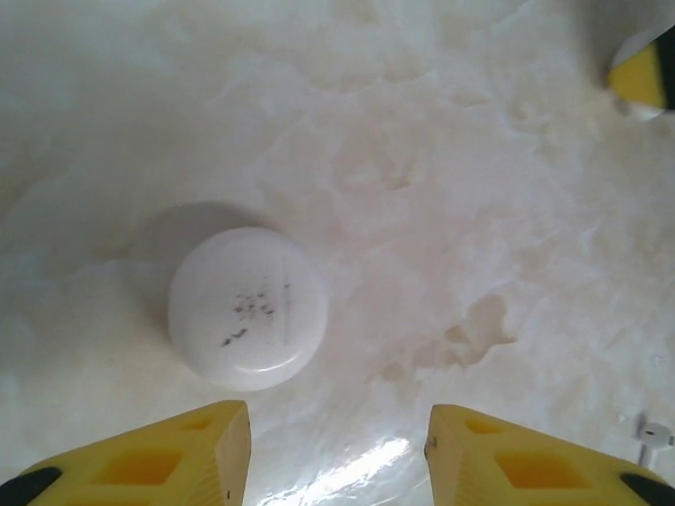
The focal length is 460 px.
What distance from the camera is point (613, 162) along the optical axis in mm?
270

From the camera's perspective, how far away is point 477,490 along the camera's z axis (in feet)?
0.21

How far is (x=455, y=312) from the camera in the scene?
19.8 centimetres

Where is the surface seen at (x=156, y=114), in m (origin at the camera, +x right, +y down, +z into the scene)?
(-0.056, -0.043, 0.140)

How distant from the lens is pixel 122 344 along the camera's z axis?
0.431 feet

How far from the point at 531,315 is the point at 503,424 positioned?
0.16 meters

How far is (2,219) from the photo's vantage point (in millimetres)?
119

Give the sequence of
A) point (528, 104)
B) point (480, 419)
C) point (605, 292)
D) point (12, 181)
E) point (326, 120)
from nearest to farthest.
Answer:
point (480, 419), point (12, 181), point (326, 120), point (528, 104), point (605, 292)

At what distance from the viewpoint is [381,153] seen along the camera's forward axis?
0.601 ft

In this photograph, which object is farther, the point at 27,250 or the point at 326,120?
the point at 326,120

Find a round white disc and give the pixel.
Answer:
(248, 308)

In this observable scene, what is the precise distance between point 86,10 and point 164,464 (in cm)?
13.0

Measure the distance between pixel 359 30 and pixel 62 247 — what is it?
5.30 inches

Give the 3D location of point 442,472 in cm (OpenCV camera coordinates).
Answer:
(1.9, 4.0, 8.1)

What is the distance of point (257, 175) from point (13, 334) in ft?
0.28

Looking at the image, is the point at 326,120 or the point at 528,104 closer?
the point at 326,120

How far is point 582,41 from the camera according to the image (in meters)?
0.26

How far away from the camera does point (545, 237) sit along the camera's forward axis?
233mm
